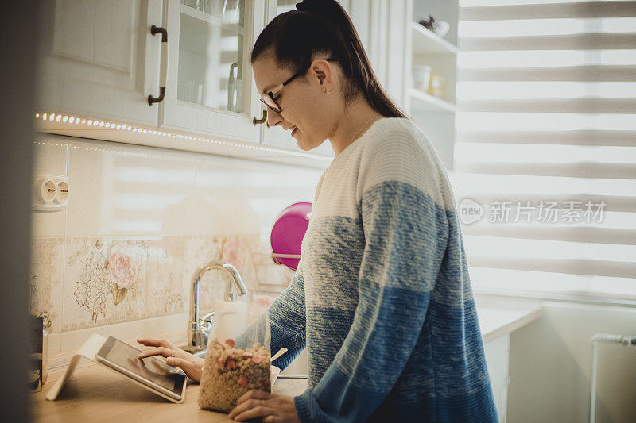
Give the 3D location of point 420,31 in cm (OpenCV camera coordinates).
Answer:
(45, -79, 245)

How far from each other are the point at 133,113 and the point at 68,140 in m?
0.33

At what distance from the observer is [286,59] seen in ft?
3.35

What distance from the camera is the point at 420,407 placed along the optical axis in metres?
0.84

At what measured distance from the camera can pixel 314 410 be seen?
0.79 metres

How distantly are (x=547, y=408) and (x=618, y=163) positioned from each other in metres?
1.17

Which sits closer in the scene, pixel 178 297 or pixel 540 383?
pixel 178 297

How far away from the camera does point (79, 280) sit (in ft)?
4.54

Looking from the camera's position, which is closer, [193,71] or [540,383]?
[193,71]

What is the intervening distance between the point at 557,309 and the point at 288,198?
1.36 metres

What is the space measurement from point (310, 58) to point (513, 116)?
1.98 metres

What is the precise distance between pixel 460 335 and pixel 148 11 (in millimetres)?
859

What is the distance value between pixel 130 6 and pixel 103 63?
141 mm

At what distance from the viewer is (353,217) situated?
0.85 m

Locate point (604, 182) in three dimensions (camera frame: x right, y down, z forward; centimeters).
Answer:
(133, -13, 259)

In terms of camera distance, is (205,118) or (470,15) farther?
(470,15)

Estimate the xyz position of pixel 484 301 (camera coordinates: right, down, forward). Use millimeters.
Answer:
(804, 434, 2705)

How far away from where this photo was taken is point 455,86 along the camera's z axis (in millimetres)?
2791

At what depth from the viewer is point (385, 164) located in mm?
818

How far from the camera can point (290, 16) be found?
1025 millimetres

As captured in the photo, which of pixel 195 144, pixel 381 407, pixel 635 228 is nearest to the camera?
pixel 381 407

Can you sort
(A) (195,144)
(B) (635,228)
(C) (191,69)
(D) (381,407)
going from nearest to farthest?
1. (D) (381,407)
2. (C) (191,69)
3. (A) (195,144)
4. (B) (635,228)

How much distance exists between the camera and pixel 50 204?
4.25ft
